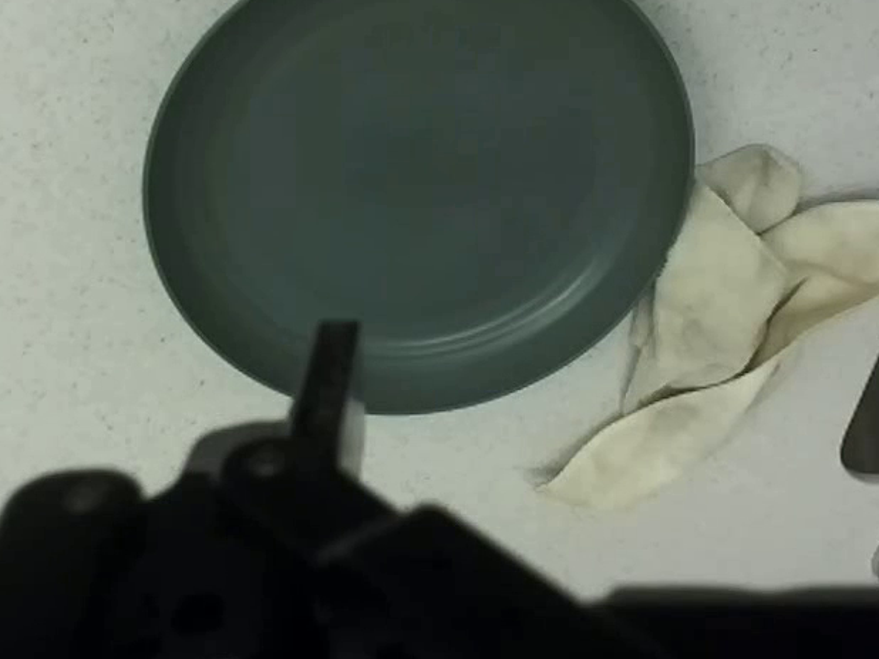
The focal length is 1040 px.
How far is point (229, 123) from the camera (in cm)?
46.8
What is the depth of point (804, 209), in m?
0.553
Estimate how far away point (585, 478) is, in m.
0.606
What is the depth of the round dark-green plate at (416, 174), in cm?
48.3
